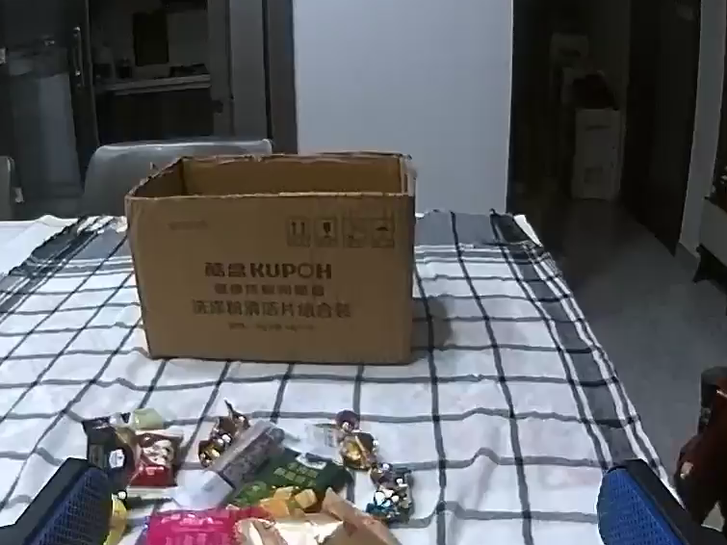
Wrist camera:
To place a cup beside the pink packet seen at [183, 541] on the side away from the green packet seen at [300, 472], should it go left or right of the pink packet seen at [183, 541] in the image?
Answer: left
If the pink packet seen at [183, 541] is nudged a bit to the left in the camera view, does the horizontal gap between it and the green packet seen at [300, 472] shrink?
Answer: no
